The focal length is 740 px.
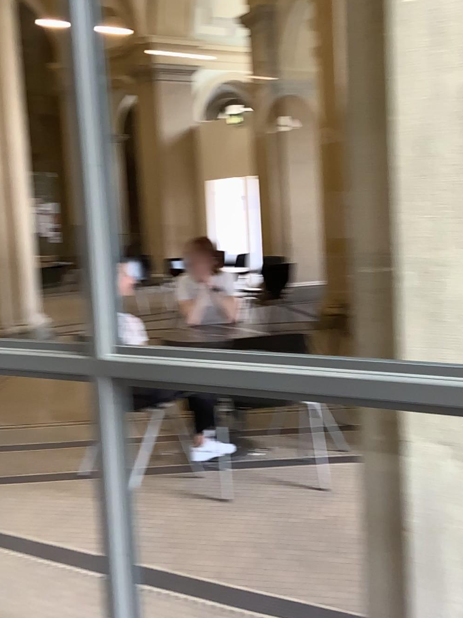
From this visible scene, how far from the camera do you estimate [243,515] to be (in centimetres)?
357

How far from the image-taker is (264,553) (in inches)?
125

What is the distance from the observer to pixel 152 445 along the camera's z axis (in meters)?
4.53

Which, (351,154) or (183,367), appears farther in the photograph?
(351,154)

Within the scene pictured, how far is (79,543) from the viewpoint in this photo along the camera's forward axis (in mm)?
3428

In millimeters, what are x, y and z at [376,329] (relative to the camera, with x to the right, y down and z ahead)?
(360, 50, 1842)

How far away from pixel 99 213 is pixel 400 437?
0.85m

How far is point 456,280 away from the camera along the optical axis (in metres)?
1.55

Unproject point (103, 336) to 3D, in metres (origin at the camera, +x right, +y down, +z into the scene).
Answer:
(-0.26, 0.06, 1.54)

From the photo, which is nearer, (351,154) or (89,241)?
(89,241)

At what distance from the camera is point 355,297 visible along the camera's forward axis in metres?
1.90

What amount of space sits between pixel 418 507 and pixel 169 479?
252cm

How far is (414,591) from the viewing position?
5.60ft

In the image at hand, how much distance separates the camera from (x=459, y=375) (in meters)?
1.17

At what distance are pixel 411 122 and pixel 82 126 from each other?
2.23 feet

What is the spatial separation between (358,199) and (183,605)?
1.73 metres

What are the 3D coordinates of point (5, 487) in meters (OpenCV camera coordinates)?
(-1.23, 0.97, 4.16)

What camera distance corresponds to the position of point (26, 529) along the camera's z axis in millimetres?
3568

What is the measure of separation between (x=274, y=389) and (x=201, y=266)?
3635mm

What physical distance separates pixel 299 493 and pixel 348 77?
248 centimetres
